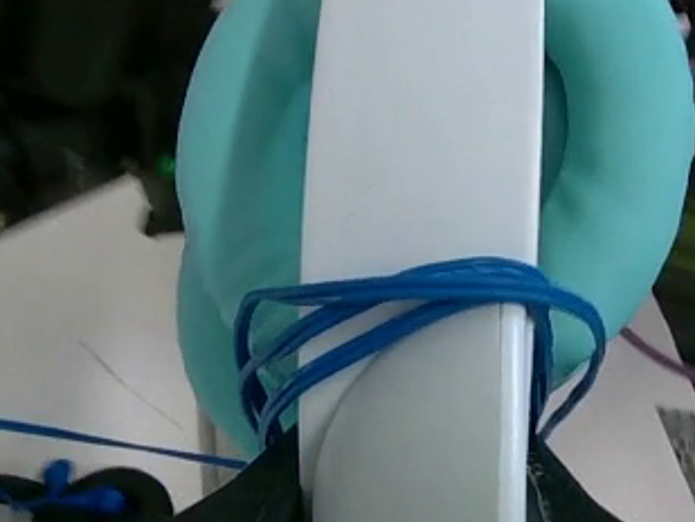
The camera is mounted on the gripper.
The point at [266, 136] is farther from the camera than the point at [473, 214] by 2.2 cm.
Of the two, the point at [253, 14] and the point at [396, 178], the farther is the point at [253, 14].
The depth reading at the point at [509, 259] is 10.1 cm.
